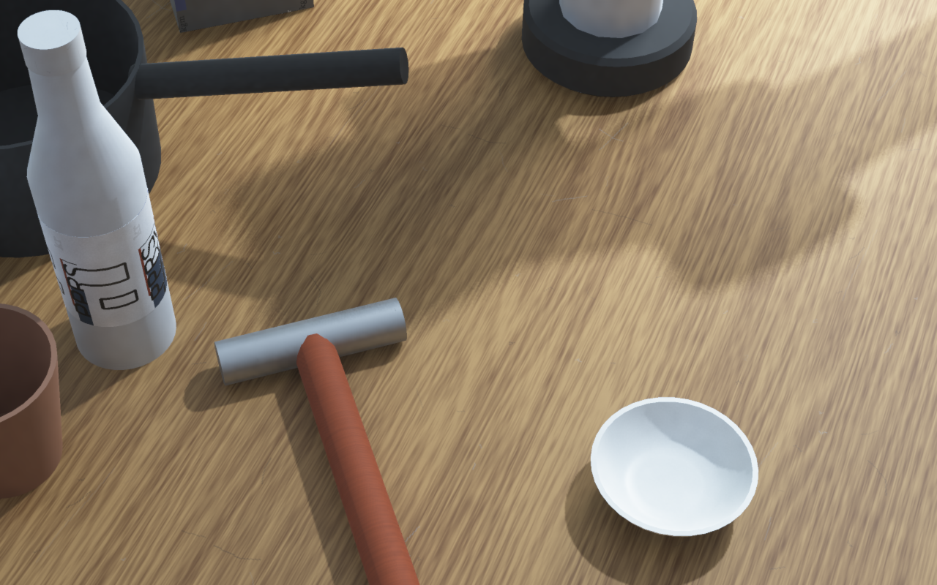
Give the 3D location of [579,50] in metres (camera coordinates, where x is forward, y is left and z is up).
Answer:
(1.020, -0.076, 0.166)

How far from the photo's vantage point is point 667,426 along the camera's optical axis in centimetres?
84.2

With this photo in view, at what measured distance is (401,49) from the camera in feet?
2.888

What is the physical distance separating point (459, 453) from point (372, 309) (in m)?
0.102

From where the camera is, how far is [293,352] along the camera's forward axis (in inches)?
33.93

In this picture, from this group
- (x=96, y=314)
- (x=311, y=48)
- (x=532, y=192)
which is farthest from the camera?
(x=311, y=48)

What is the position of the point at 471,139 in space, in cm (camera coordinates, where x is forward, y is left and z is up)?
(101.2, -0.2, 10.4)

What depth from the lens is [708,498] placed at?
81.9cm

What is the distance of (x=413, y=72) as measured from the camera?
3.465ft

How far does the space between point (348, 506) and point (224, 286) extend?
19.4cm

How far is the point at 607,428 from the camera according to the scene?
0.827 metres

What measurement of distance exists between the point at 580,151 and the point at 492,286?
136 mm

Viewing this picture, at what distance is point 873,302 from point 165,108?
49.2 cm

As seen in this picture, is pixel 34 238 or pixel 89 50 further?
pixel 89 50

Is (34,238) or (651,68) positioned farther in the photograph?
(651,68)

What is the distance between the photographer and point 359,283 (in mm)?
925

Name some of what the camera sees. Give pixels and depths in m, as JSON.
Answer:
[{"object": "bowl", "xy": [674, 466], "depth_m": 0.832}, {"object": "hammer", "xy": [337, 416], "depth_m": 0.826}]

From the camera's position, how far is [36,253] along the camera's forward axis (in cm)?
93.5
